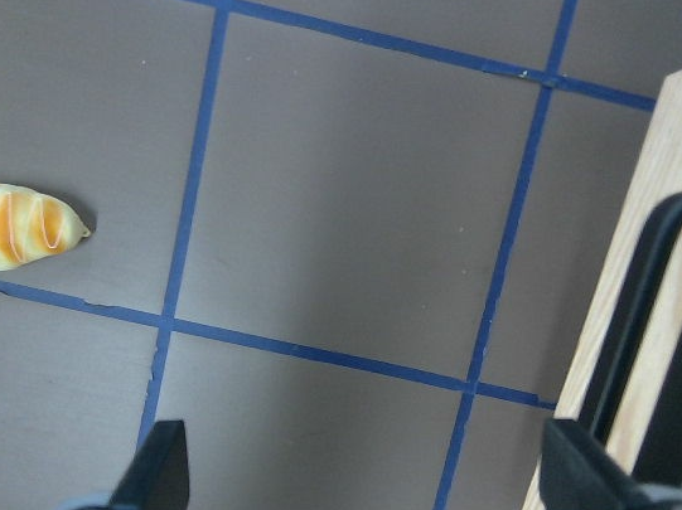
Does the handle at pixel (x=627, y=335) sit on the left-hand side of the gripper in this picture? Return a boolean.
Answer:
false
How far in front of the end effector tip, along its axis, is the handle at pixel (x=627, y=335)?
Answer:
4.0 centimeters
